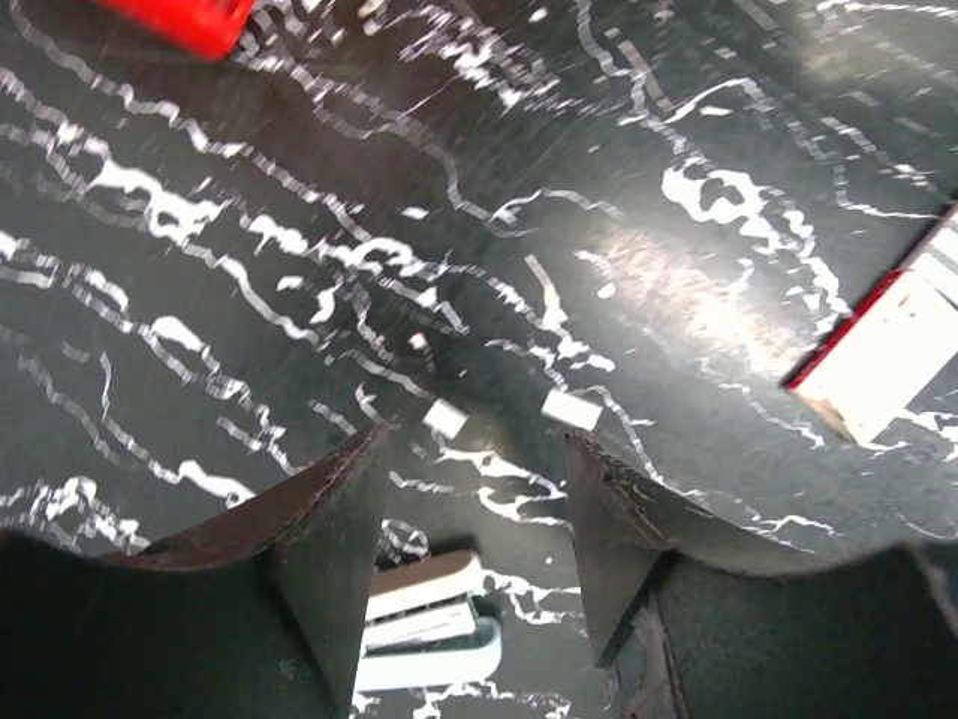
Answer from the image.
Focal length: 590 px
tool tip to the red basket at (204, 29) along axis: 175 millimetres
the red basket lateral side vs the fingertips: left
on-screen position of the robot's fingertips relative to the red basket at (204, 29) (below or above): below
